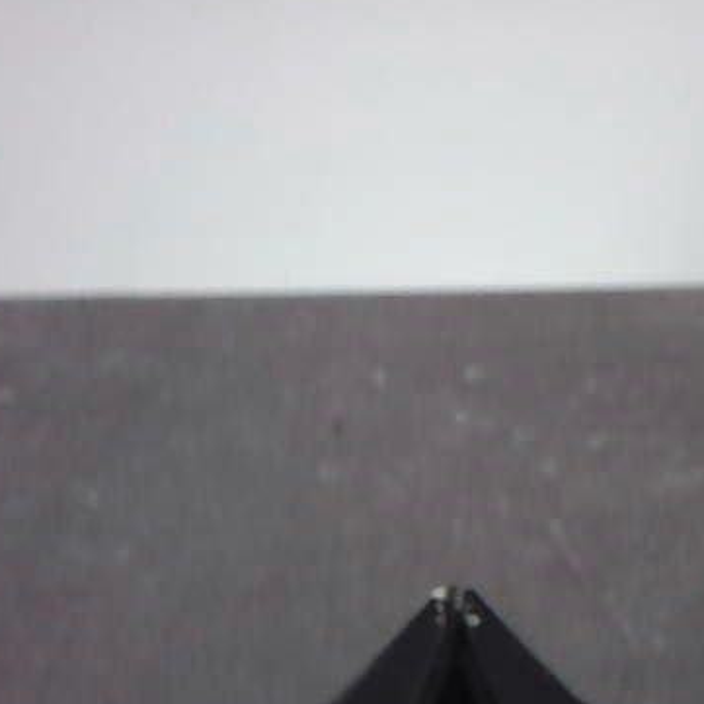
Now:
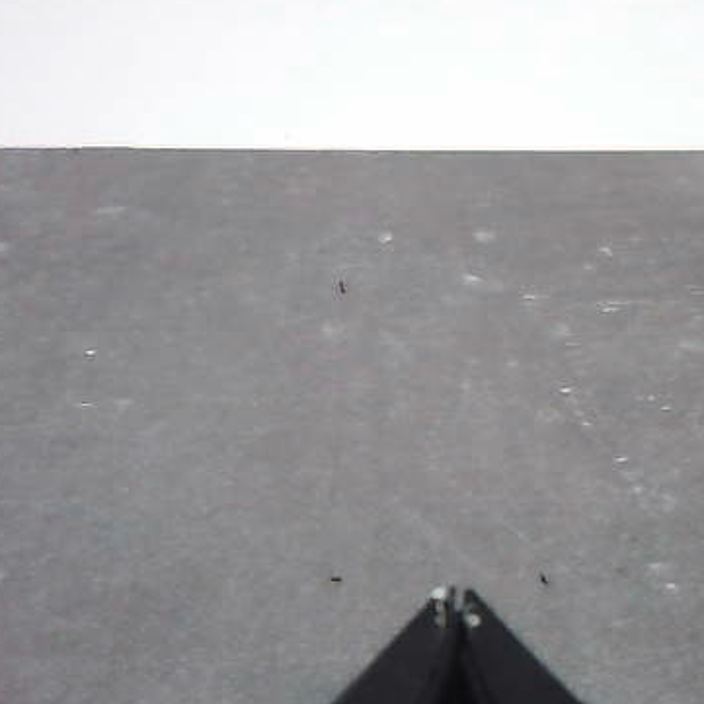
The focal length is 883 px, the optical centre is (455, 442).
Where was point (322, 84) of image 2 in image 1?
[319, 235]
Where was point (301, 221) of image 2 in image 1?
[298, 363]
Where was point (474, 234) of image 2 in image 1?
[464, 373]
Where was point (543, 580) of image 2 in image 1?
out of view
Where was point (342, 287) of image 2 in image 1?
[337, 428]
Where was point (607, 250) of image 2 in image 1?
[592, 387]
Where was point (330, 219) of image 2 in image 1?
[326, 361]
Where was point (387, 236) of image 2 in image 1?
[381, 377]
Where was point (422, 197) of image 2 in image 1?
[414, 338]
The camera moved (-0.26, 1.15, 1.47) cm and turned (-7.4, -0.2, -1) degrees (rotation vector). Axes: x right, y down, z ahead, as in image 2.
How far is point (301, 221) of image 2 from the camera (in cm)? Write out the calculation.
In image 1: (298, 363)
Lens distortion: small
With the camera's turn undone = (298, 363) rotated by (7.4, 0.2, 1) degrees = (300, 243)
Disparity in y = 243 − 221 = 22 px
Pixels from centre = 243 − 442 = -199 px
Depth = (focal length × move down − pixels from centre × move ahead) ÷ disparity = (883 × 1.15 − (-199) × 1.47) ÷ 22 = (1015.45 − (-292.53)) ÷ 22 = 1307.98 ÷ 22 = 59.5 cm
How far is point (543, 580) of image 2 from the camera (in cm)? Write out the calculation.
In image 1: out of view, so can't triangulate
Depth by eye ≈ 30.9 cm
